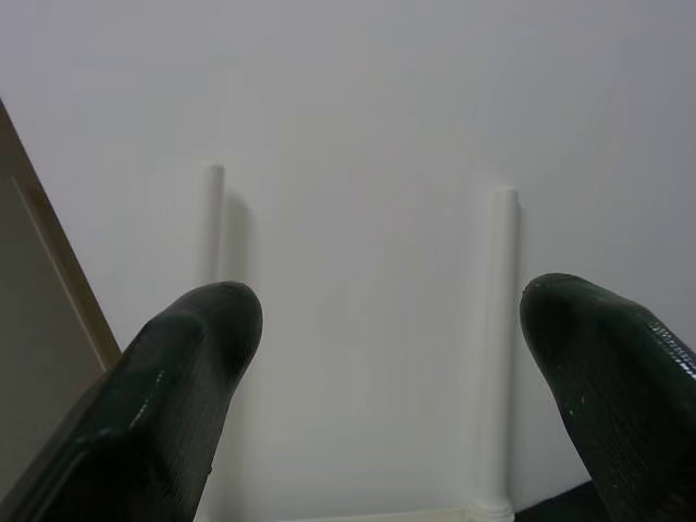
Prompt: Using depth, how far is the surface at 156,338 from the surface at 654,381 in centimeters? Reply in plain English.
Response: The distance from the surface at 156,338 to the surface at 654,381 is 7.3 cm.

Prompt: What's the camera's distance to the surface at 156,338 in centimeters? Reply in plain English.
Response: Seen from the camera, the surface at 156,338 lies at a depth of 6.8 cm.

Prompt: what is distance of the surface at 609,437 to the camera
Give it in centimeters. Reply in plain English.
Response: The photo places the surface at 609,437 at a depth of 7.1 cm.

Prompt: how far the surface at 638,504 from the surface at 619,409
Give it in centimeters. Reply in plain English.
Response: Between the surface at 638,504 and the surface at 619,409, the distance is 1.4 cm.

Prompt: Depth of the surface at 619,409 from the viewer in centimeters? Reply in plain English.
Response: The estimated depth of the surface at 619,409 from the camera is 6.8 cm.

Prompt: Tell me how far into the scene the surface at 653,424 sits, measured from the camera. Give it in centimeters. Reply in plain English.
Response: The estimated depth of the surface at 653,424 from the camera is 6.1 cm.

